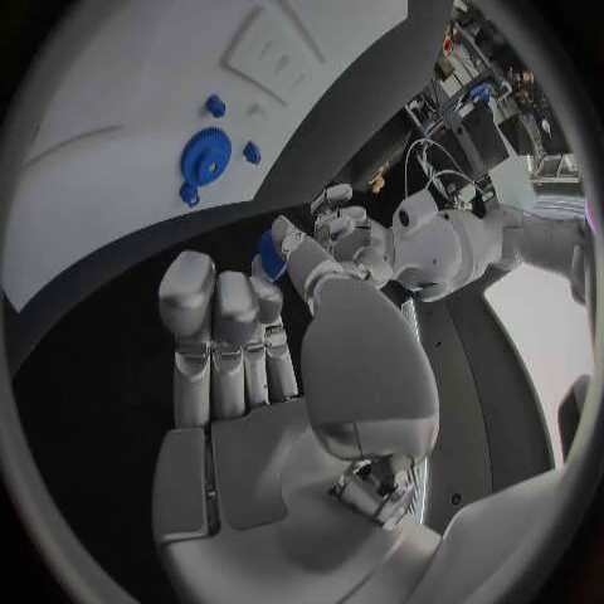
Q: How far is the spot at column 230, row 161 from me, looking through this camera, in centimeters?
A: 18.4 cm
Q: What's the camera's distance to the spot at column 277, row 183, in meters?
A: 0.342 m
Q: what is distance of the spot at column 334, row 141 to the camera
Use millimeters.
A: 334 mm
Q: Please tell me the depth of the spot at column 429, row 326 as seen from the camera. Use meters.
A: 1.874 m
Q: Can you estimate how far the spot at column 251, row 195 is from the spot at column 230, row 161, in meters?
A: 0.109 m
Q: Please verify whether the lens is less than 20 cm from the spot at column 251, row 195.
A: no
